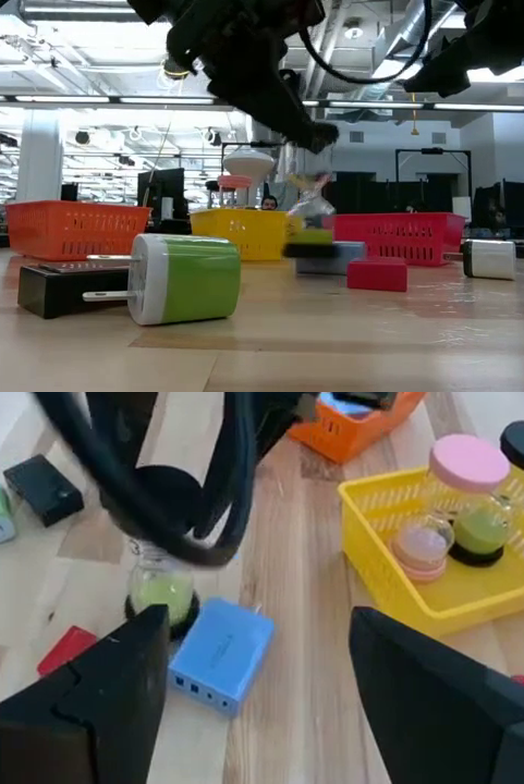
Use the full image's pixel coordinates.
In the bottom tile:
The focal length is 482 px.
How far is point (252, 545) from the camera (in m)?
0.361
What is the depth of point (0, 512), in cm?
33.1
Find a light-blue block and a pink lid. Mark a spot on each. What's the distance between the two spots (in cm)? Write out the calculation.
Light-blue block: pixel (222, 651), depth ≈ 27.3 cm
Pink lid: pixel (469, 462), depth ≈ 27.8 cm
Gap across the image ≈ 18.1 cm
Depth gap = 27.8 − 27.3 = 0.5 cm
Straight-line distance = √(gap across the image² + depth gap²) = √(18.1² + 0.5²) = 18.1 cm
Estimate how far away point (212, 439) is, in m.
0.441
